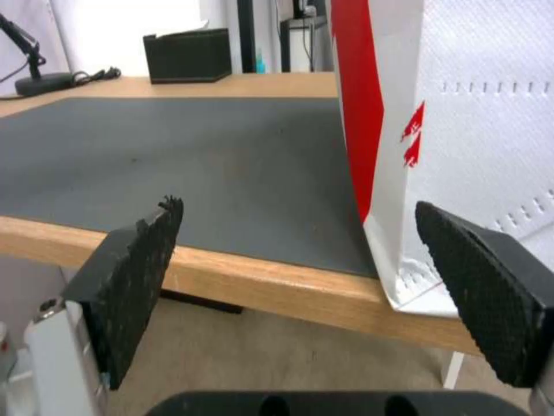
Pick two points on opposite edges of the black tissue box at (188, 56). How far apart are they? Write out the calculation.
Actual size ≈ 22.9 cm
Edges: (147, 61), (229, 53)
Size in the image = √((229 - 147)² + (61 - 53)²) = 82 px
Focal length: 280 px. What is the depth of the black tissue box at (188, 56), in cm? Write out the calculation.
Distance = focal length · actual size / size in the image = 280 · 22.9 / 82 = 78.2 cm
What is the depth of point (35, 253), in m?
0.289
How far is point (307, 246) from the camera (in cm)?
23.7
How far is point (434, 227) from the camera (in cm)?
11.4
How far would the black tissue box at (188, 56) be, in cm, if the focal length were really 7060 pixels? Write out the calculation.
Distance = focal length · actual size / size in the image = 7060 · 22.9 / 82 = 1971.6 cm
